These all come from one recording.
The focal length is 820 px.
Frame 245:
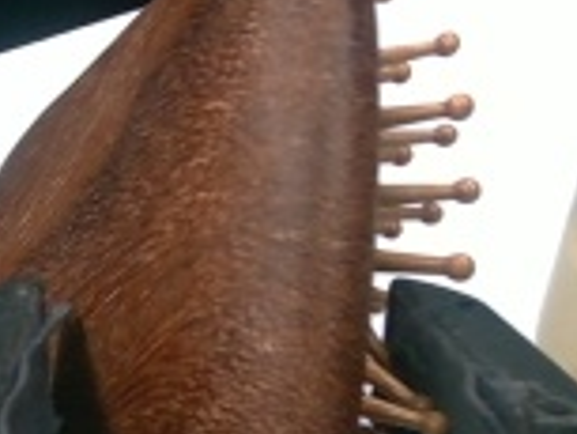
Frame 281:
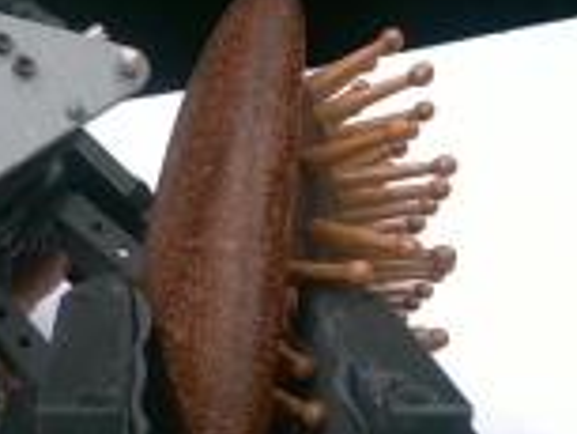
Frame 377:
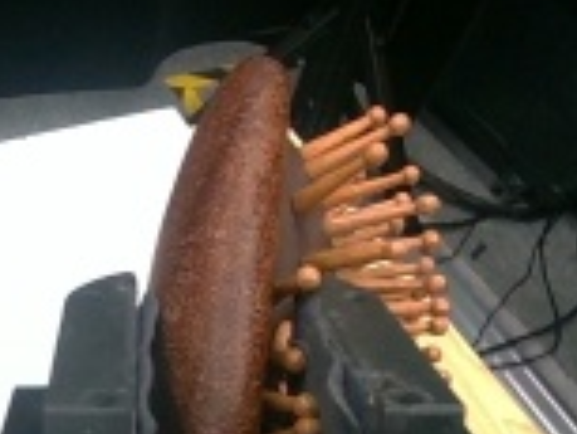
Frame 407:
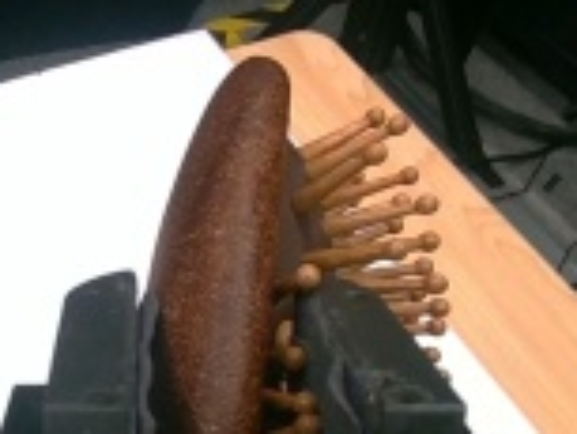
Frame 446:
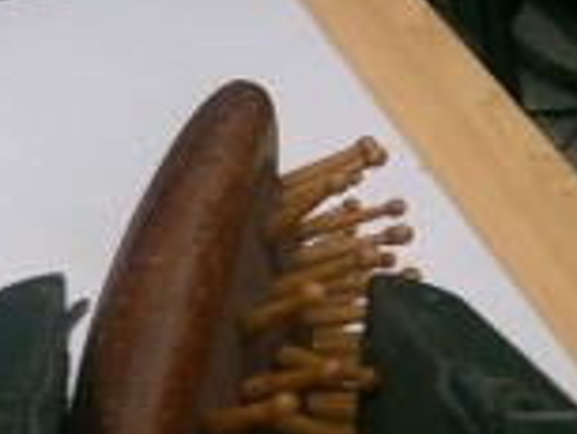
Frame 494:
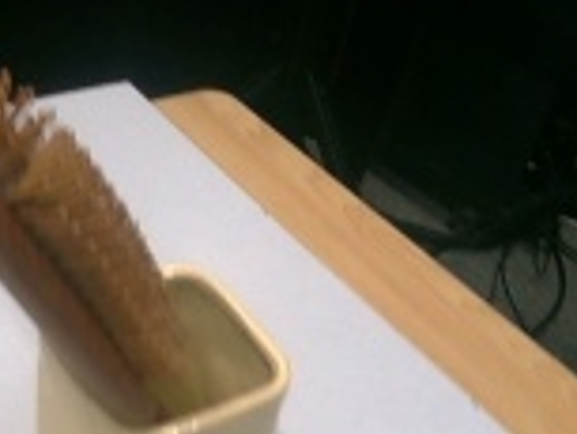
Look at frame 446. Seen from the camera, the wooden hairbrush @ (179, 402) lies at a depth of 8.5 centimetres.
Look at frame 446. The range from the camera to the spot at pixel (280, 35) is 50.2 centimetres.
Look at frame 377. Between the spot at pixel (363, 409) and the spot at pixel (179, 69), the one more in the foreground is the spot at pixel (363, 409).
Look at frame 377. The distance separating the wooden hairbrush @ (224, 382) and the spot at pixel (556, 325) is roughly 158.0 centimetres.
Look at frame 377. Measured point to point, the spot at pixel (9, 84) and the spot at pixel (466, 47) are 89.1 centimetres apart.
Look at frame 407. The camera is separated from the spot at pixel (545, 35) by 166.9 centimetres.
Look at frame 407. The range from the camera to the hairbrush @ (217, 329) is 8.6 centimetres.
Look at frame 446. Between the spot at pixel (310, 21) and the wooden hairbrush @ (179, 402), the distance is 45.2 centimetres.
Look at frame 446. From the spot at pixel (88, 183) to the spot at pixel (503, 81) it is 117.9 centimetres.
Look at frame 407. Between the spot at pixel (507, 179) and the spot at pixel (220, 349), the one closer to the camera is the spot at pixel (220, 349).
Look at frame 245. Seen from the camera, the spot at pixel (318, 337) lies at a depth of 8.1 centimetres.
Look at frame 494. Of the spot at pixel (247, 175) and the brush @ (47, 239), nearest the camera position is the brush @ (47, 239).
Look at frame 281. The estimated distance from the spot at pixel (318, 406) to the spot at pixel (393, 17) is 136.5 centimetres.
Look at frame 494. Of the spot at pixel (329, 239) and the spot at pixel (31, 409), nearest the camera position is the spot at pixel (31, 409).
